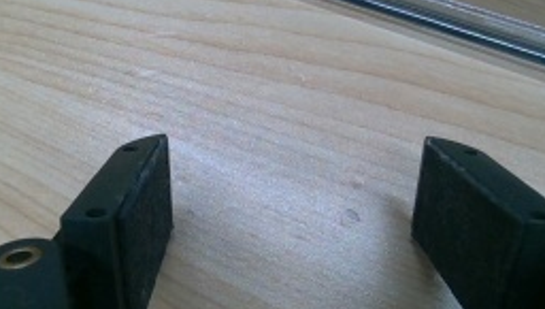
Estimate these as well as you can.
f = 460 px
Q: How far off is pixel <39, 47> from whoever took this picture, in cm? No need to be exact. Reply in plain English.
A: The distance from the camera to pixel <39, 47> is 13 cm.
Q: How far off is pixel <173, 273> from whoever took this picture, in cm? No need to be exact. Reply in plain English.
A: The distance from the camera to pixel <173, 273> is 10 cm.
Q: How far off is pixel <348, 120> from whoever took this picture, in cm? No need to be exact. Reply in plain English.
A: The distance from the camera to pixel <348, 120> is 12 cm.
